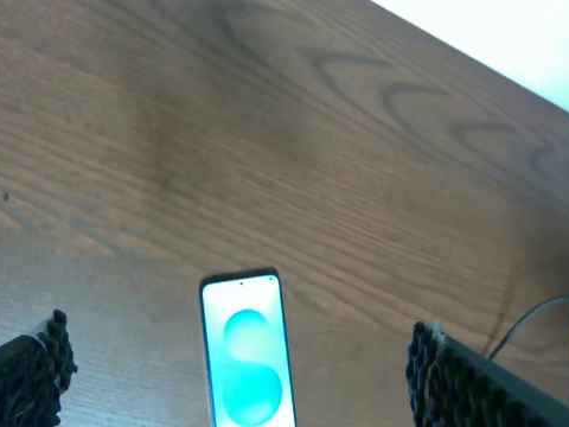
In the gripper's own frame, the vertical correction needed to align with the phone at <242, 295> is 5.6 inches down.
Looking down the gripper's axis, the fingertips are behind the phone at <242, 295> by 8.0 inches.
